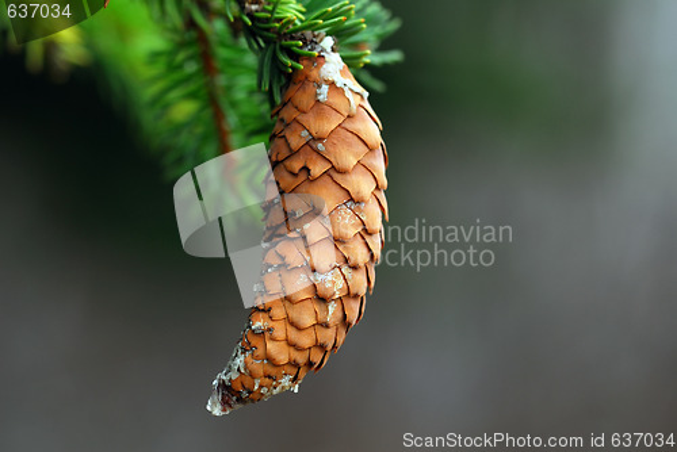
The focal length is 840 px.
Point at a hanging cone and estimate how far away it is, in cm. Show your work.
Pixel: (332, 255)
Edges: (275, 393), (348, 71)
Size in pixels = √((348 - 275)² + (393 - 71)²) = 330 px
True size ≈ 10.8 cm
Depth = focal length · true size / size in pixels = 840 · 10.8 / 330 = 27.5 cm
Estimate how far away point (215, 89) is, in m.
0.36
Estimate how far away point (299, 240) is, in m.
0.27
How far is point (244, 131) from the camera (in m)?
0.36
